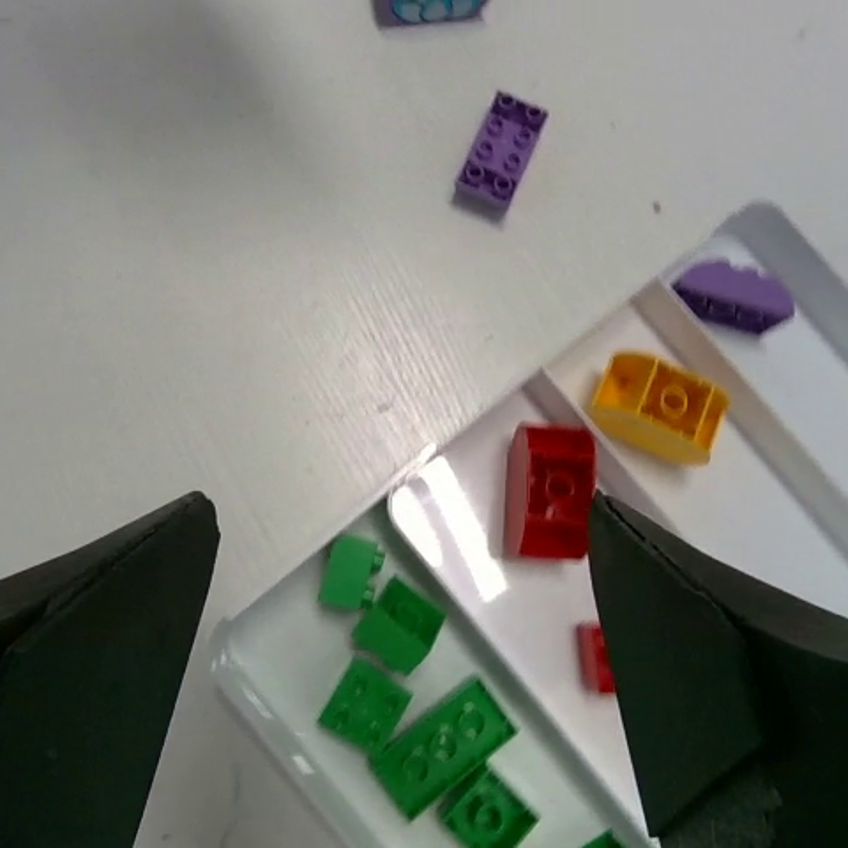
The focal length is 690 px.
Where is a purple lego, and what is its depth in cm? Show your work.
Position in the image: (741, 299)
Edge pixels: (678, 281), (794, 313)
Size in the image = √((794 − 678)² + (313 − 281)²) = 120 px
Real size ≈ 6.4 cm
Distance from the camera = focal length × real size / size in the image = 690 × 6.4 / 120 = 36.8 cm
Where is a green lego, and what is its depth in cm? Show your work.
Position in the image: (451, 741)
Edge pixels: (387, 791), (496, 704)
Size in the image = √((496 − 387)² + (791 − 704)²) = 139 px
Real size ≈ 6.2 cm
Distance from the camera = focal length × real size / size in the image = 690 × 6.2 / 139 = 30.8 cm
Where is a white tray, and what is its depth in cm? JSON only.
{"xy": [843, 490], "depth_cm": 37.1}
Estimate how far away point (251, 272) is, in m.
0.362
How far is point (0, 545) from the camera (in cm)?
32.2
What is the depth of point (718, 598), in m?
0.091
